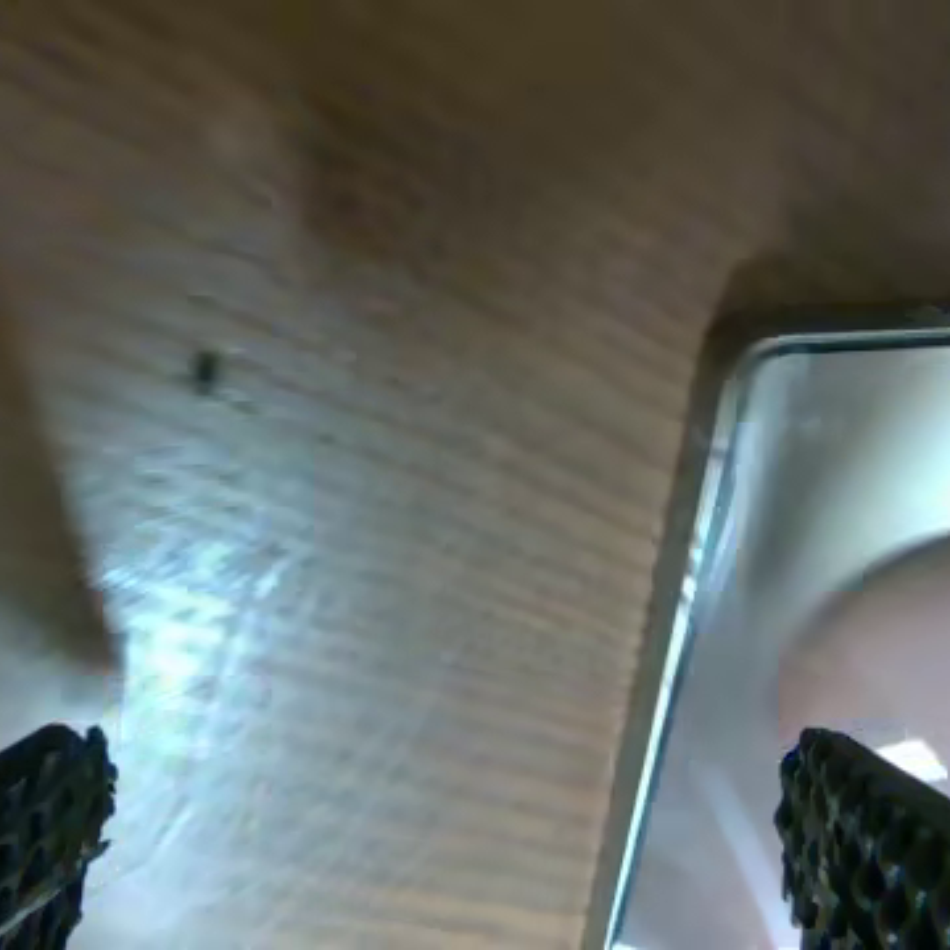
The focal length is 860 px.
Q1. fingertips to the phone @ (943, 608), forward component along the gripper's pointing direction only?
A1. about 3.0 cm

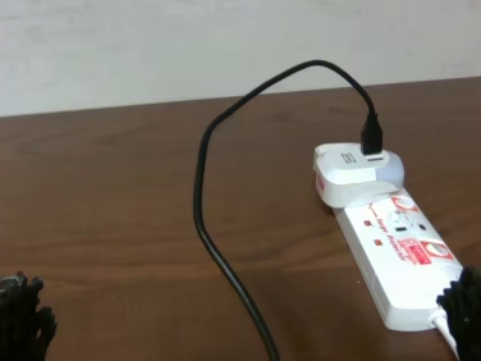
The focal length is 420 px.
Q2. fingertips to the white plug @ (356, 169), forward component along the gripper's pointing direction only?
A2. about 23.5 cm

